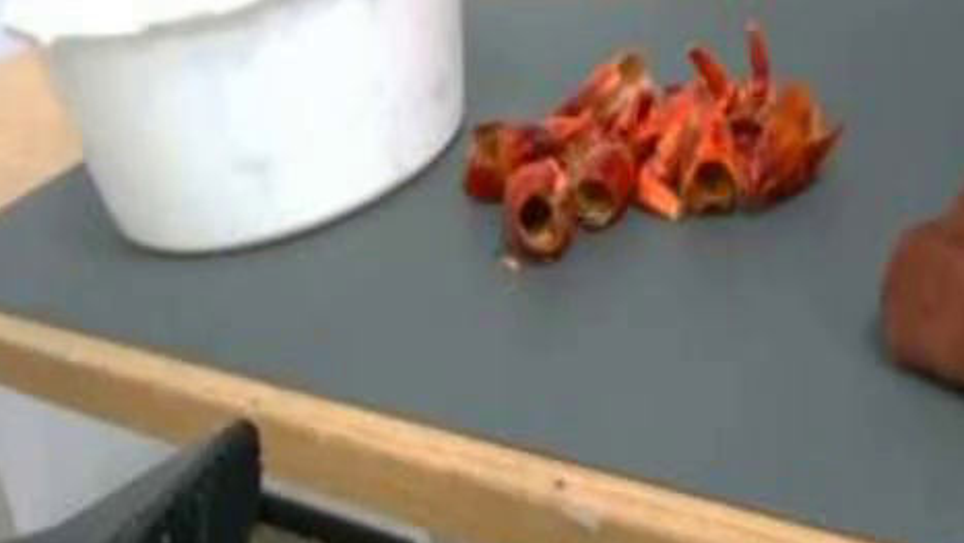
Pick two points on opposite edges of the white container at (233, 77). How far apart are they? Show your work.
Actual size ≈ 18.6 cm
Edge pixels: (72, 119), (460, 20)
Size in pixels = √((460 − 72)² + (119 − 20)²) = 400 px
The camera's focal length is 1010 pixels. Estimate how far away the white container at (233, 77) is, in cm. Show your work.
Depth = focal length × actual size ÷ size in pixels = 1010 × 18.6 ÷ 400 = 47.0 cm
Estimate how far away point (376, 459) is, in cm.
33.1
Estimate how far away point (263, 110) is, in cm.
44.6
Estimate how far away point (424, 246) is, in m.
0.442
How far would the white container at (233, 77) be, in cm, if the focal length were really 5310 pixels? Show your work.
Depth = focal length × actual size ÷ size in pixels = 5310 × 18.6 ÷ 400 = 246.9 cm
